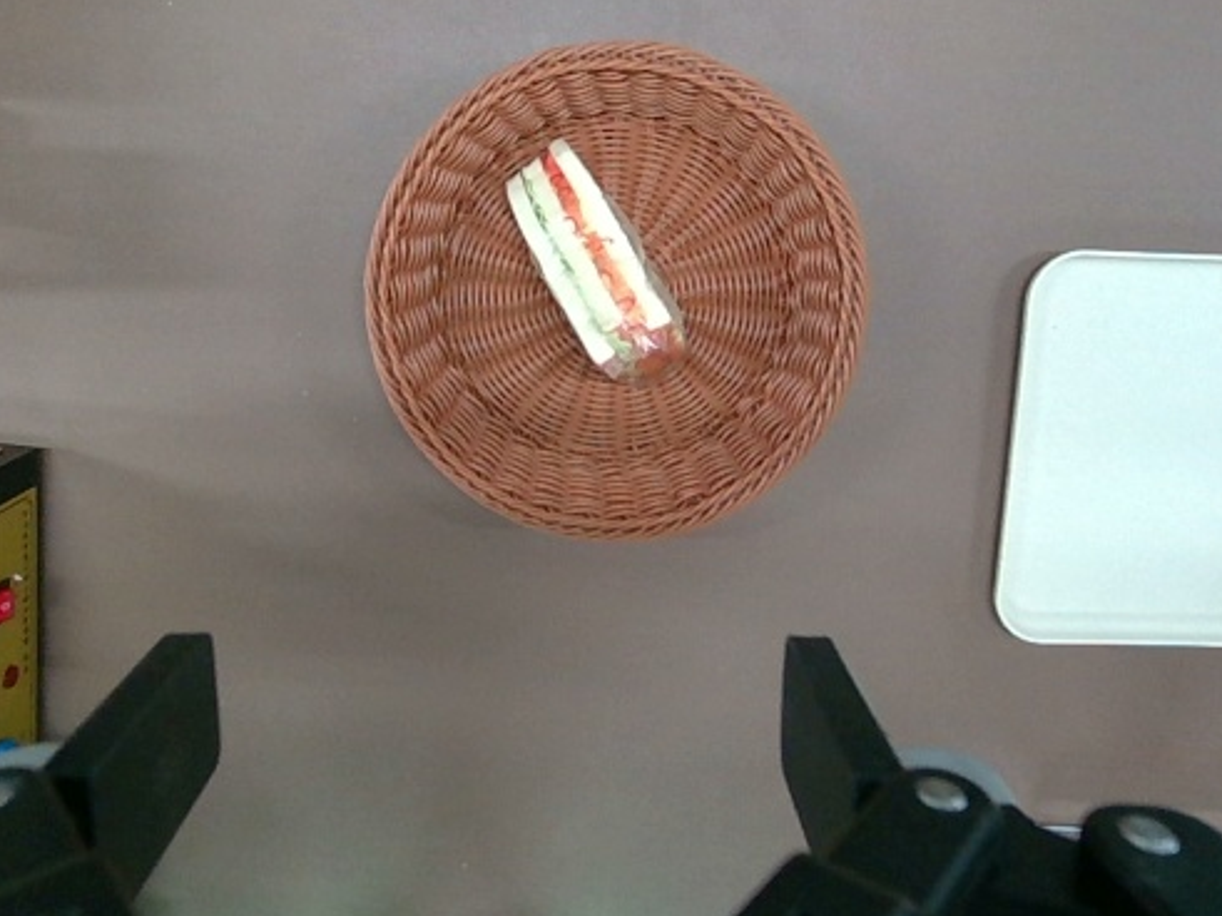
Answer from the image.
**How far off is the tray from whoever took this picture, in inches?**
Roughly 25.1 inches

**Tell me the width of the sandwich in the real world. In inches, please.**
Roughly 2.1 inches

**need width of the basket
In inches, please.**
Roughly 11.6 inches

